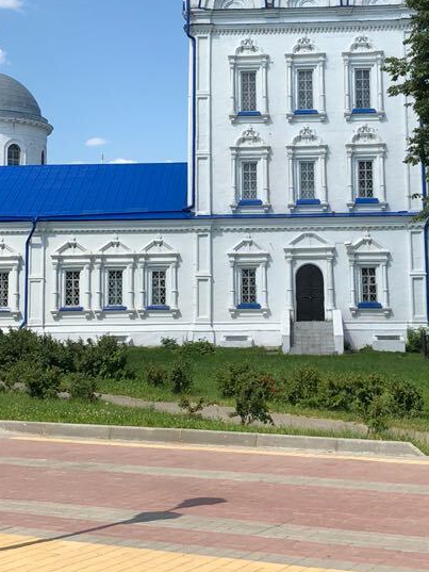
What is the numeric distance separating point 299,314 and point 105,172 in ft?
34.7

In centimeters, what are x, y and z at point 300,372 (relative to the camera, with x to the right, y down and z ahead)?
(153, 150, 1809)

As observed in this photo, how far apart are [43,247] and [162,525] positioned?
31.3 m

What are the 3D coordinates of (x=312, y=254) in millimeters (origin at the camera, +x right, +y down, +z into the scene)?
(3633, -1201, 37459)

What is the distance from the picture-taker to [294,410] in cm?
1715

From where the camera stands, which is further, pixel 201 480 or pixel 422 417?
pixel 422 417

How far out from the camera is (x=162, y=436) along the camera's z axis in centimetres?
1423

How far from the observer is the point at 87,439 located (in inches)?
578

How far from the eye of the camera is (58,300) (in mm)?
39218

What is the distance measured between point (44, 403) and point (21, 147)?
35.3m

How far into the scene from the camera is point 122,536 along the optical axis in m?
8.43

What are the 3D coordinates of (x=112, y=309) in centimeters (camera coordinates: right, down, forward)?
(-385, 84, 3874)

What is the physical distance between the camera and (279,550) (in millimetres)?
7930

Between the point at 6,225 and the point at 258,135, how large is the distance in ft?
33.9

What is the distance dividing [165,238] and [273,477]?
27.5 m

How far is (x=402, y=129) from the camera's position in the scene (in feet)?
123

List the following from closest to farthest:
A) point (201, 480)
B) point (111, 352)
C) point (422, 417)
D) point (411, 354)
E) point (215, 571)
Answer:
point (215, 571) → point (201, 480) → point (422, 417) → point (111, 352) → point (411, 354)

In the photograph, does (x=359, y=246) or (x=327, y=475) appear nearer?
(x=327, y=475)

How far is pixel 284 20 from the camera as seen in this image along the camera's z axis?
37.9m

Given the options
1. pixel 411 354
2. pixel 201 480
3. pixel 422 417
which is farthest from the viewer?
pixel 411 354

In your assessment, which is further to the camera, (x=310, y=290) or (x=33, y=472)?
(x=310, y=290)

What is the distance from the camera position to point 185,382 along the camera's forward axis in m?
20.7

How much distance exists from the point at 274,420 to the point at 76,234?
24.1 meters
